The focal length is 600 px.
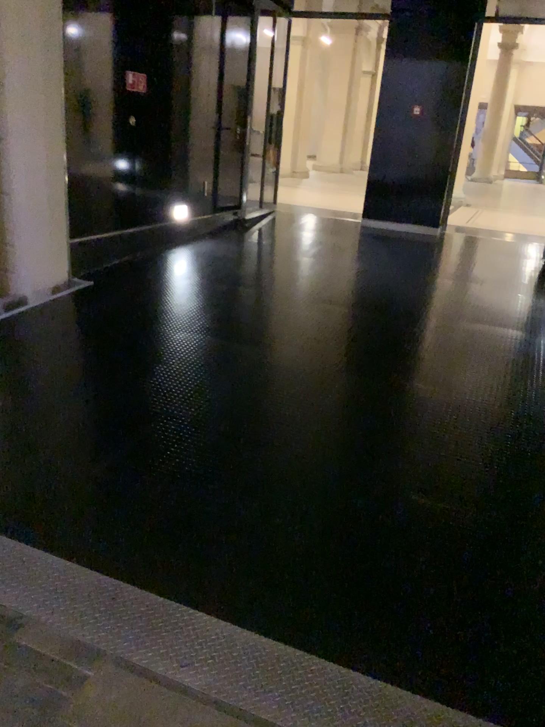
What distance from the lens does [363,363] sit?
3.88m

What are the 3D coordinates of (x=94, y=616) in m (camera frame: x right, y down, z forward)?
(-0.57, 0.83, 1.92)

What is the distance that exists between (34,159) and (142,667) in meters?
4.10

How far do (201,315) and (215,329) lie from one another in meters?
0.29

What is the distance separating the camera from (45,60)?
4441mm

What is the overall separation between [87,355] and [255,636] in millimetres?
2335

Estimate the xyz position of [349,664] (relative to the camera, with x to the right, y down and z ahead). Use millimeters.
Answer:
(233, 926, 1810)

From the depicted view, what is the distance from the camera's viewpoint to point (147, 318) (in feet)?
14.5

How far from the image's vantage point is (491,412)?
3.37 m

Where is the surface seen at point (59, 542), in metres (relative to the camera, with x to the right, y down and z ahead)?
(-0.78, 0.69, 2.22)

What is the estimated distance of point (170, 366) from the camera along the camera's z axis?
145 inches

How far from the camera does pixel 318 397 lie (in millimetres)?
3436

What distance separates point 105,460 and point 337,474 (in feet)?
3.47

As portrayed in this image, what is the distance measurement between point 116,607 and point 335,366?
2.21 meters

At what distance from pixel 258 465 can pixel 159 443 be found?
501mm

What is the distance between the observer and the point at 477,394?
3.54 m

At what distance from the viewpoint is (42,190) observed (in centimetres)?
478

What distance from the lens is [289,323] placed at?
14.6 feet
